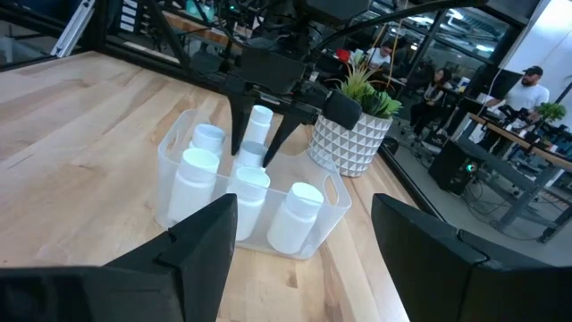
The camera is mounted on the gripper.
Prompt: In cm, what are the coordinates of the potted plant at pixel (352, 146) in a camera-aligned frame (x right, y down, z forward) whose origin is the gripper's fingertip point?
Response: 11.5, -4.4, 41.7

